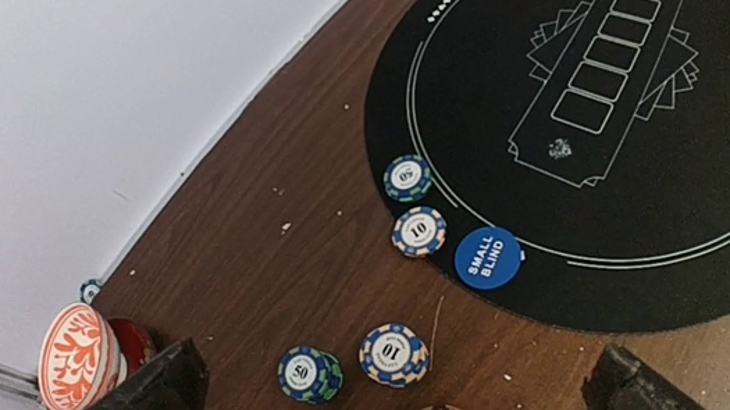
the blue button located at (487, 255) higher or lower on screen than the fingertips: higher
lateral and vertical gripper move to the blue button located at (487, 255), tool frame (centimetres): 6.6 to the right, 12.5 down
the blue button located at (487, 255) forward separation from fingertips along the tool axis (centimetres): 19.9
